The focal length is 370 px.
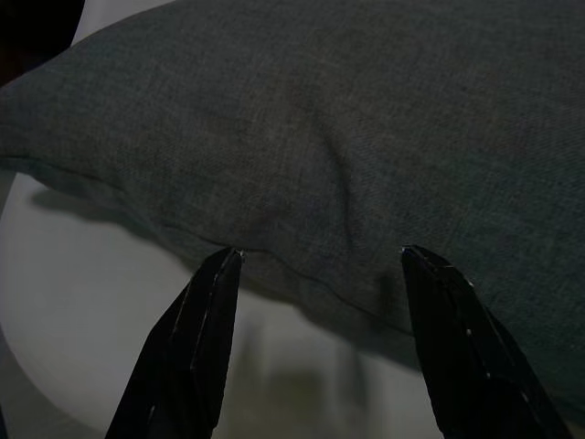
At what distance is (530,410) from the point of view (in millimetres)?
63

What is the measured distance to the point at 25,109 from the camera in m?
0.17

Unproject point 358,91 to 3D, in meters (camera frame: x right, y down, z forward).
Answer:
(0.025, -0.049, 0.144)

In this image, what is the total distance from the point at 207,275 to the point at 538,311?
0.11 metres

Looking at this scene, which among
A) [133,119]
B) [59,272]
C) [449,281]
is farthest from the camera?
[59,272]

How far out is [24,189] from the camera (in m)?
0.24

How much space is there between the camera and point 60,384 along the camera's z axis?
20.1 cm

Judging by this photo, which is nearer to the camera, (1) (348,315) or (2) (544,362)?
(2) (544,362)

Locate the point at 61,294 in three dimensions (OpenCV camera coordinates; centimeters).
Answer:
(-13.4, 4.4, 21.5)

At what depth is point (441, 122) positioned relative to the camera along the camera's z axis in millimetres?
137

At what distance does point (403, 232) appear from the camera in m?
0.13

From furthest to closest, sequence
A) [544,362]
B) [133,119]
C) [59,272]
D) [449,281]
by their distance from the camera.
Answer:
[59,272] → [133,119] → [544,362] → [449,281]

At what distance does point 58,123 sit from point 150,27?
0.06 metres

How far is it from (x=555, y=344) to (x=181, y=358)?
0.12 m

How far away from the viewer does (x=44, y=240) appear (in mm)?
226

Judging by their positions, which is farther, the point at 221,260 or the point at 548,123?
the point at 548,123

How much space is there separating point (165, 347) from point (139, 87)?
0.401 ft

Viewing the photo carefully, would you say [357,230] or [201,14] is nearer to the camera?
[357,230]

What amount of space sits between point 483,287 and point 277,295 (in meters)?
0.12

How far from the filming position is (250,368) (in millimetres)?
203

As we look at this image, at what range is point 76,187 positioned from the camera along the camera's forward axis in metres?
0.18

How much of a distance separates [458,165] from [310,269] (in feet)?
0.23

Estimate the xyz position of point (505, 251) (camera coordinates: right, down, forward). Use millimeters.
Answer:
(71, 11, 125)
